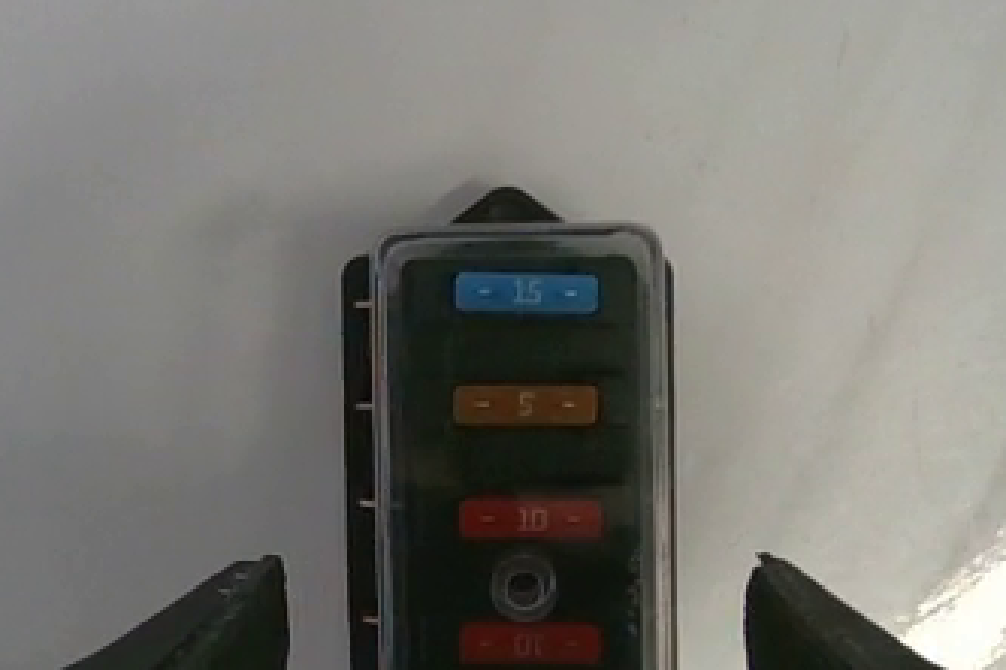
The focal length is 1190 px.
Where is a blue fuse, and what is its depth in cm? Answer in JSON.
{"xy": [557, 294], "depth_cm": 16.2}
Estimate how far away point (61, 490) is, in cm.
19.1
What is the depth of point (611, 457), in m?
0.163
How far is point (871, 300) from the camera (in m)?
0.201
